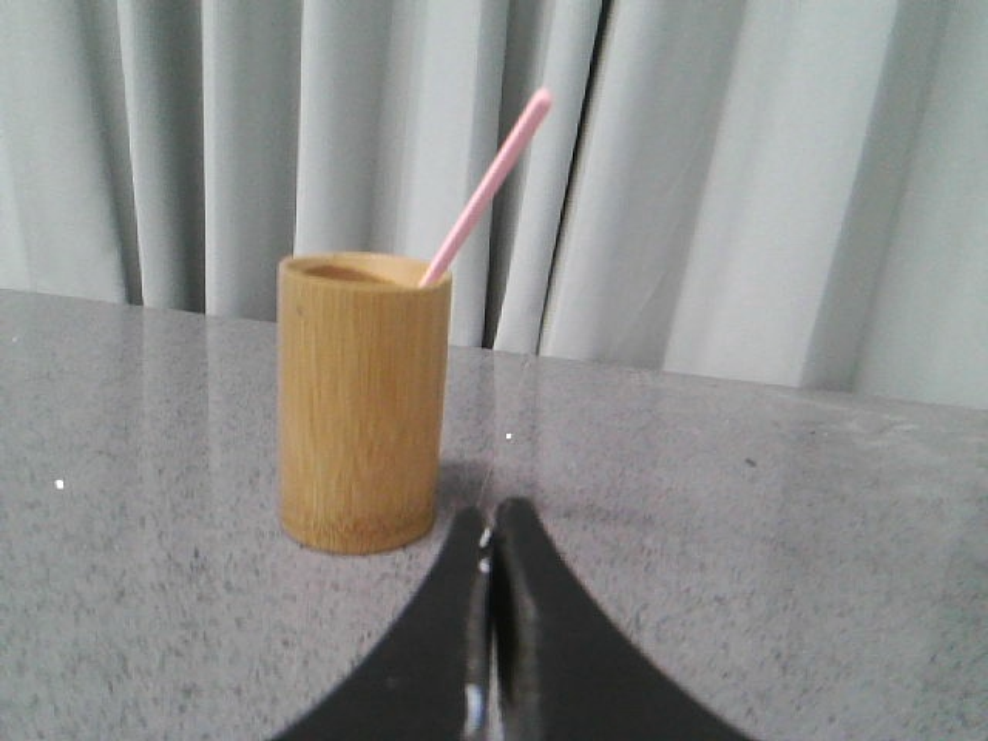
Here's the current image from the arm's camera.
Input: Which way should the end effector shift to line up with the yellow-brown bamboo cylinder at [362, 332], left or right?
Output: Left.
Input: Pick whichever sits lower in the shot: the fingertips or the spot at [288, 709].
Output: The spot at [288, 709].
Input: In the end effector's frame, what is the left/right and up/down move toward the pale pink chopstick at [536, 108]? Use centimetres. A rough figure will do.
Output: Right 1cm, up 6cm.
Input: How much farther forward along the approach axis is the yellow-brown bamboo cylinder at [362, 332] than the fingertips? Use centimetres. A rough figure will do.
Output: Approx. 21cm.
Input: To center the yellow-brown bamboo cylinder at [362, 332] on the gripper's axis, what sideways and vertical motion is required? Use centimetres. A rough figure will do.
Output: Left 6cm, down 4cm.
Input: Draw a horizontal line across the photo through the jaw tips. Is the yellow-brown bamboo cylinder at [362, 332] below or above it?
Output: Above.
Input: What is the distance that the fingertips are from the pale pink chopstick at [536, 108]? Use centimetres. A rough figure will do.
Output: Approx. 23cm.
